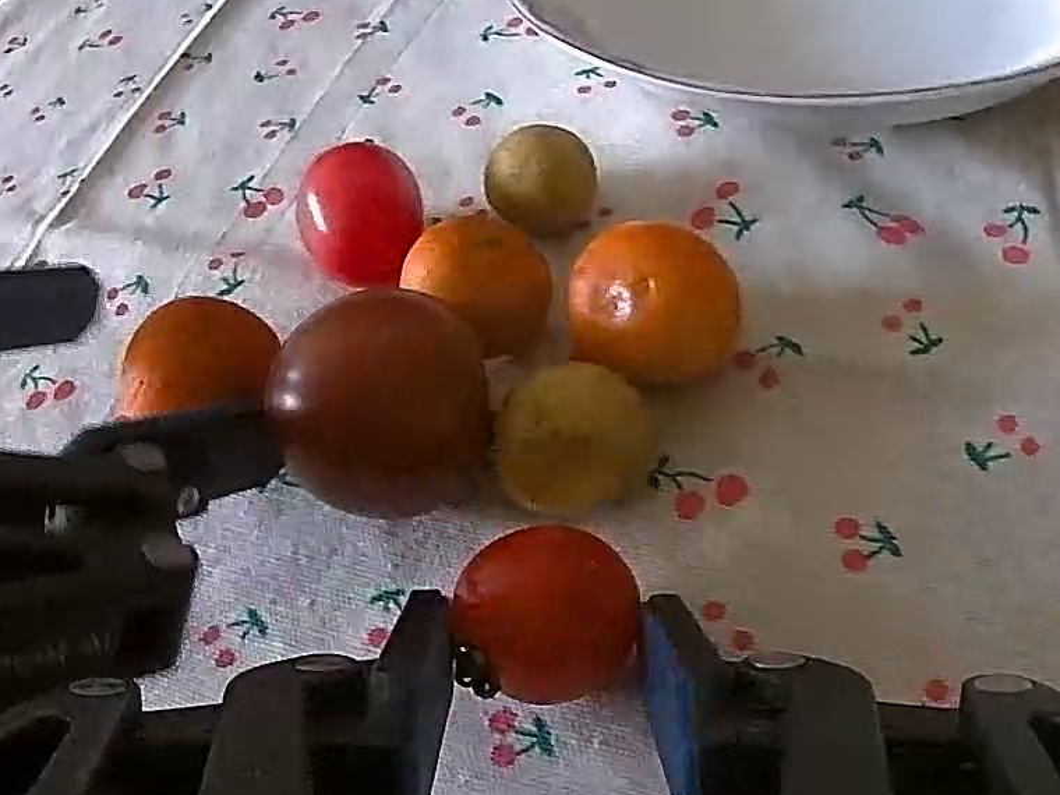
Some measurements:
If you stood facing the lens, would the orange at pixel (652, 286) be on your right compared to the brown fruit at pixel (380, 406)?

no

If the items were numbered upward starting from the bottom of the picture, which of the brown fruit at pixel (380, 406) or the red tomato at pixel (543, 601) gets the larger number?

the brown fruit

To put the brown fruit at pixel (380, 406) on the opposite side of the red tomato at pixel (543, 601) in the camera's view, should it be moved left or right?

right

